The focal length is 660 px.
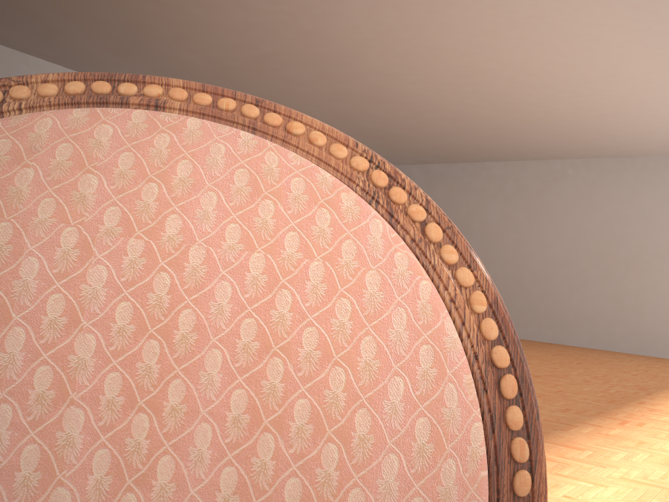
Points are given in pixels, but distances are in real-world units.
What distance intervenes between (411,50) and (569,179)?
6922 mm

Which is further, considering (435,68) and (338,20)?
(435,68)

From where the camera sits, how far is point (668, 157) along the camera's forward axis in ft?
43.4

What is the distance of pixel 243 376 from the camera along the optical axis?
0.27 meters

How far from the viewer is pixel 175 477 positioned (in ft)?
0.87

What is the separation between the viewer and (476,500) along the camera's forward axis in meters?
0.28

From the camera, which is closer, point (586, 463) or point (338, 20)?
point (586, 463)

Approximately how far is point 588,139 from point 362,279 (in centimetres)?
1331

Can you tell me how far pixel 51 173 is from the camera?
0.94 feet

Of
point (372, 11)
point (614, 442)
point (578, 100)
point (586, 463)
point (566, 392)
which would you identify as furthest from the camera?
point (578, 100)

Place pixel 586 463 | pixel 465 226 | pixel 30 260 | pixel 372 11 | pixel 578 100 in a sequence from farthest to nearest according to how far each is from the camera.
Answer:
1. pixel 465 226
2. pixel 578 100
3. pixel 372 11
4. pixel 586 463
5. pixel 30 260

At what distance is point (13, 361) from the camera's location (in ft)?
0.86

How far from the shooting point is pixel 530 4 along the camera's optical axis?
7.13 meters

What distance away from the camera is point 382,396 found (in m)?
0.28

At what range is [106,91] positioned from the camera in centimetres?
33

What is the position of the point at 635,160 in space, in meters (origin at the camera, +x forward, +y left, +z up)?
(13.58, -6.15, 1.86)

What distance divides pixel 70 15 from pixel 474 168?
9.77 meters

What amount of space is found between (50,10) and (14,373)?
9601 millimetres

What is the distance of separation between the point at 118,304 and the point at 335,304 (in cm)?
9

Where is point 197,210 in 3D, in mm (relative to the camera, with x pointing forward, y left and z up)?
(289, 60, 18)

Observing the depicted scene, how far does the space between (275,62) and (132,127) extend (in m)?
9.95

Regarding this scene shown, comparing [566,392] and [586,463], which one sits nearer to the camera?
[586,463]

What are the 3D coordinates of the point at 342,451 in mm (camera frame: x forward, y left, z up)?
(269, -3, -82)
